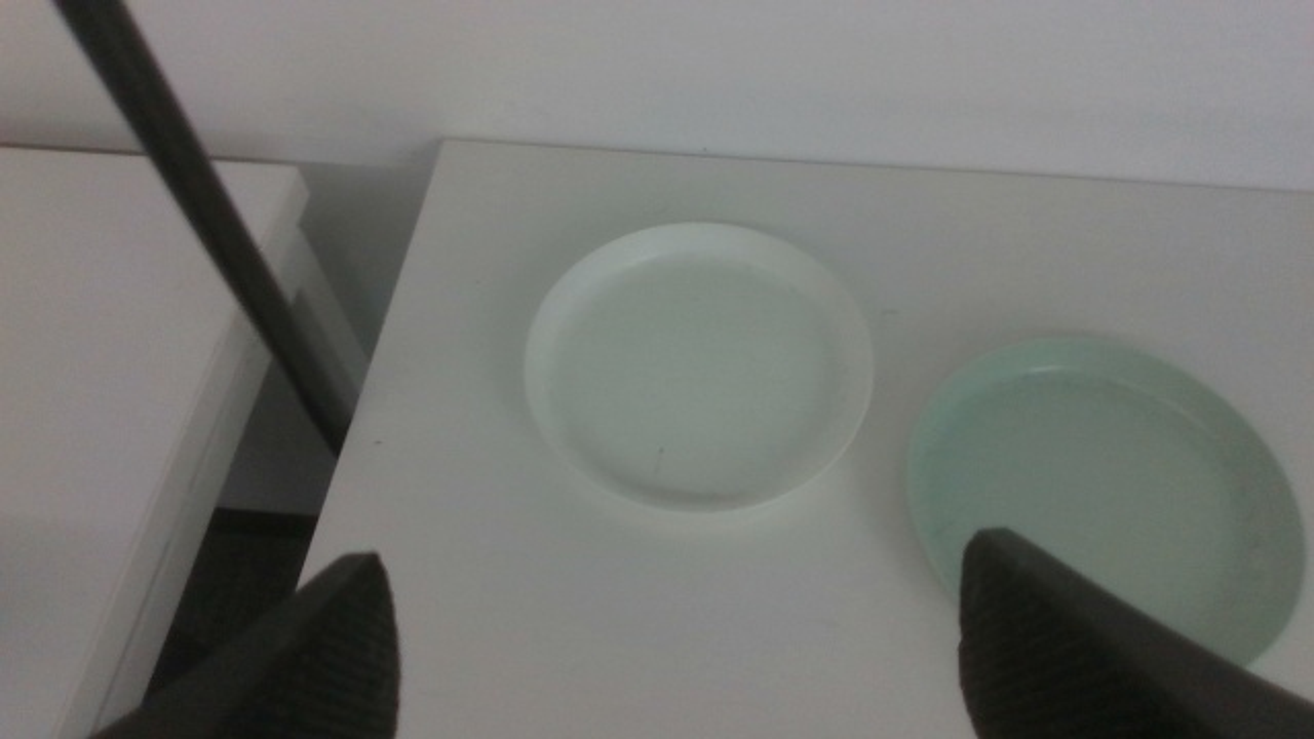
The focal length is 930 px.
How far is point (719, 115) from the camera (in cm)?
59.4
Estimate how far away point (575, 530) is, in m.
0.47
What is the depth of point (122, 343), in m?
0.54
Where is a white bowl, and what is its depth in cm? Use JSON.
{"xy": [699, 368], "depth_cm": 52.6}
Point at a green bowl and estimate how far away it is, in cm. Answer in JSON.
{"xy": [1111, 489], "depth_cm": 48.6}
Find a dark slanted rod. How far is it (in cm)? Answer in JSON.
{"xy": [206, 206], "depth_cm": 37.0}
